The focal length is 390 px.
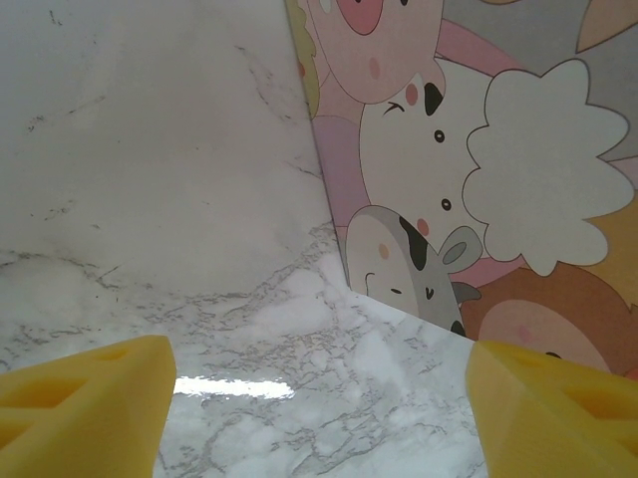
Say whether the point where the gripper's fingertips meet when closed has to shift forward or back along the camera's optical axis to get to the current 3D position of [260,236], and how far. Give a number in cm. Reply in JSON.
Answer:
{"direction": "forward", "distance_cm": 4.7}

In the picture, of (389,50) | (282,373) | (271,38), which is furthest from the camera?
(282,373)

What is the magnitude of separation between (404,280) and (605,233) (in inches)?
2.70

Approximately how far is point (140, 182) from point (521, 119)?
10.4cm

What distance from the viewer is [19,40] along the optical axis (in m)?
0.098

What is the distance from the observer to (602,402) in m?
0.069

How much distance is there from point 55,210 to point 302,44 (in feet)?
0.311

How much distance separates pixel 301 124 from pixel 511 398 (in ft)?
0.362

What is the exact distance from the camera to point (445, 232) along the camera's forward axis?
11.2cm

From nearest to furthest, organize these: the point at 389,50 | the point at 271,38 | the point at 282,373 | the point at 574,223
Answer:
the point at 574,223
the point at 389,50
the point at 271,38
the point at 282,373

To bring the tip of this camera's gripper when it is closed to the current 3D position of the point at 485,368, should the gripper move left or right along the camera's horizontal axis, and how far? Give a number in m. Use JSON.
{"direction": "right", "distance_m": 0.036}

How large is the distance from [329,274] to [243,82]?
0.262 ft

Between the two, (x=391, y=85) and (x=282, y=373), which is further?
(x=282, y=373)

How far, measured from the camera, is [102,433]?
0.066 m

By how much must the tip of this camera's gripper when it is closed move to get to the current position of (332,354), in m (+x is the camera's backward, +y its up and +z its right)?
(-0.073, -0.020, 0.006)

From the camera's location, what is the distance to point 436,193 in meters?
0.110

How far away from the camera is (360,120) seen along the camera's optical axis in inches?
4.97

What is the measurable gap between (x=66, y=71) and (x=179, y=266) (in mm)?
64

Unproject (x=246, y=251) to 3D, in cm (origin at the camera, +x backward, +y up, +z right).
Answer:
(-14.0, -0.5, -2.5)

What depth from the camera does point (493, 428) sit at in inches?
3.19

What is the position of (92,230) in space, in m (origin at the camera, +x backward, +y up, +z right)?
(-0.113, 0.002, -0.066)

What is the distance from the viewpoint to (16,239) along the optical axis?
4.09 inches

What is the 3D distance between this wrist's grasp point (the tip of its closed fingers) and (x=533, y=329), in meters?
0.055

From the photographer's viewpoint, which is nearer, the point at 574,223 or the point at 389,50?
the point at 574,223

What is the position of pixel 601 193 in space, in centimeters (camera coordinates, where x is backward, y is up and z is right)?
(-7.3, 0.8, 5.4)

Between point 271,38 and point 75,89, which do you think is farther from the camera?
point 271,38

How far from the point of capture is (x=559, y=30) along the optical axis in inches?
2.72
